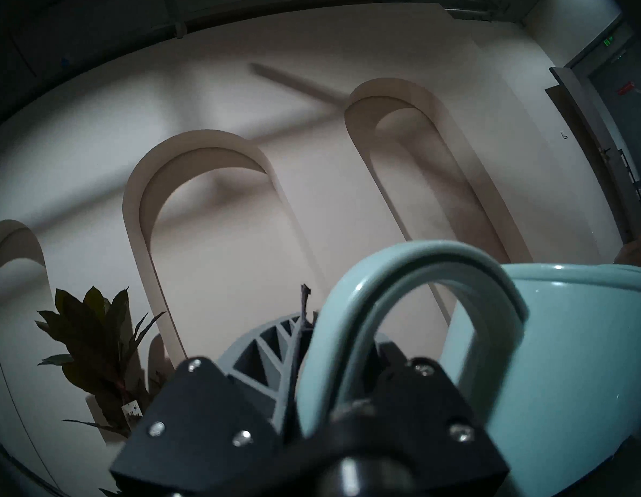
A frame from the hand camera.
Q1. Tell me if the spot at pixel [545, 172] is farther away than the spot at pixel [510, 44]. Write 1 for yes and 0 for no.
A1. 0

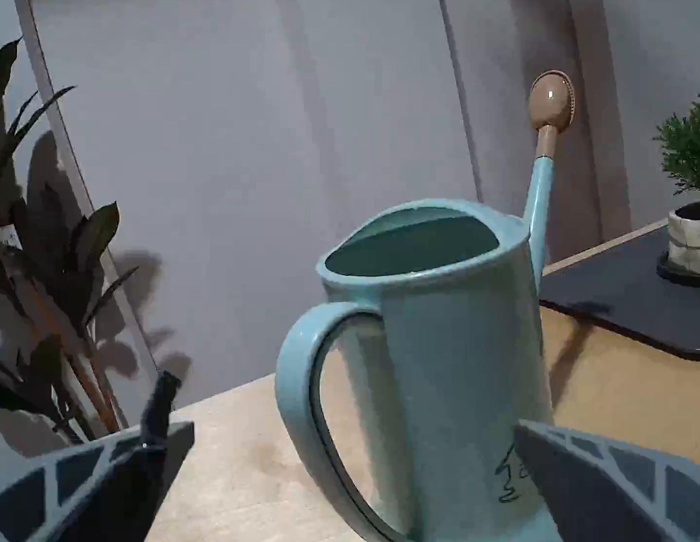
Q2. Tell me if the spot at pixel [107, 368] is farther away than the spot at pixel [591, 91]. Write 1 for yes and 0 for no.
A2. 0

